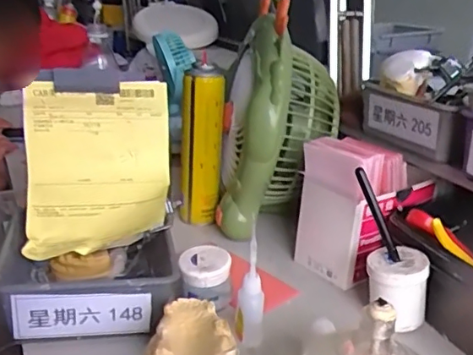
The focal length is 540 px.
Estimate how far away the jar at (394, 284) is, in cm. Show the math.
Edges: (398, 246), (398, 332)
True size ≈ 8.3 cm
Size in the image = 332 − 246 = 86 px
Depth = focal length × true size / size in the image = 540 × 8.3 / 86 = 52.1 cm
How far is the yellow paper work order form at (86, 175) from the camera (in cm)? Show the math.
Edges: (90, 68), (90, 252)
True size ≈ 19.2 cm
Size in the image = 252 − 68 = 184 px
Depth = focal length × true size / size in the image = 540 × 19.2 / 184 = 56.3 cm
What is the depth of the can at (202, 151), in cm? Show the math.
Edges: (204, 57), (196, 224)
True size ≈ 21.0 cm
Size in the image = √((204 − 196)² + (224 − 57)²) = 167 px
Depth = focal length × true size / size in the image = 540 × 21.0 / 167 = 67.9 cm
